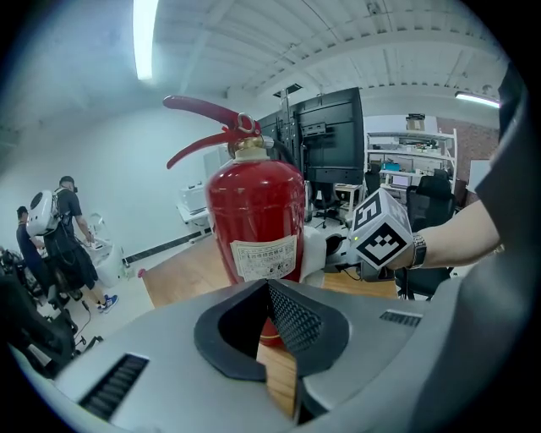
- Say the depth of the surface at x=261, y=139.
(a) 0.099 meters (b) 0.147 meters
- b
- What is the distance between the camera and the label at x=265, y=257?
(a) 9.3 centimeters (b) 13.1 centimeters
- b
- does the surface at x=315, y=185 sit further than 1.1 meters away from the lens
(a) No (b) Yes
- b
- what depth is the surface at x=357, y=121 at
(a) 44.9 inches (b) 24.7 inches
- b
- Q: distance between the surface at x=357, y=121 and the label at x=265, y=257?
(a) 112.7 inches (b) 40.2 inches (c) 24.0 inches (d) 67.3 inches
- b
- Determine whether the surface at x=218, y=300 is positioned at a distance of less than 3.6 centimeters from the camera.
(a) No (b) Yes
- a
